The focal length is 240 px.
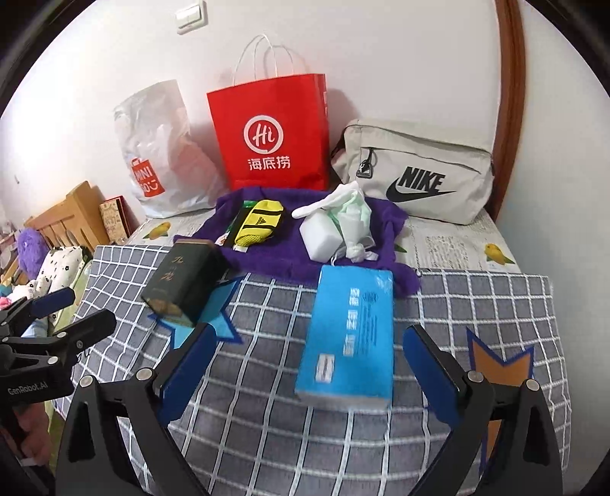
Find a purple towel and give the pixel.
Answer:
[275, 252]

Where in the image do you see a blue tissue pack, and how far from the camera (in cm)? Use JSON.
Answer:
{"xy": [349, 340], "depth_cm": 21.1}

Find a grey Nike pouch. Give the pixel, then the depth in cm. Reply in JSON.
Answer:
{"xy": [416, 172], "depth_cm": 39.4}

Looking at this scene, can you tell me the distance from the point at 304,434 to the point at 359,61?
0.67m

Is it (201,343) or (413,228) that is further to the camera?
(413,228)

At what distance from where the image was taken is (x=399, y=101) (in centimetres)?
44.0

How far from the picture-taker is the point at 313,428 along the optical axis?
0.648 feet

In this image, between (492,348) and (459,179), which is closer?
(492,348)

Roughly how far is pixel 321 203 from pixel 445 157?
276 millimetres

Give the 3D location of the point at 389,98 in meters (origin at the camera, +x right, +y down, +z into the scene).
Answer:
(0.190, -0.384, 0.439)

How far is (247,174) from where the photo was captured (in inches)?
19.51

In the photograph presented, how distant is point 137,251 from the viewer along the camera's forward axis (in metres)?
0.40

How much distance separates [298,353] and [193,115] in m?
0.63

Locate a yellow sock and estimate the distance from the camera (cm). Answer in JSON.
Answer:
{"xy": [259, 223], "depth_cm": 41.1}

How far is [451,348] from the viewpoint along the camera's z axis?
0.800 feet

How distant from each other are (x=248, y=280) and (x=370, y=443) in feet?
0.91

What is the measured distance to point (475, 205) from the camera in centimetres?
39.7

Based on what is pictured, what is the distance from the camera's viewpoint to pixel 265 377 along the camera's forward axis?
0.24m

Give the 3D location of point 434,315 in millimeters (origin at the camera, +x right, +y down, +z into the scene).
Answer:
(167, 74, 278)

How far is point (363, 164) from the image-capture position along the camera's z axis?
16.95 inches

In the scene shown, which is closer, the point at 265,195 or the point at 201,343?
the point at 201,343

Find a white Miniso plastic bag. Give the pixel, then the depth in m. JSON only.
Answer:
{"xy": [156, 153], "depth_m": 0.376}

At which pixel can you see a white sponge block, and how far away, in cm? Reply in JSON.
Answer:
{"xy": [320, 237], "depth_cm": 34.2}
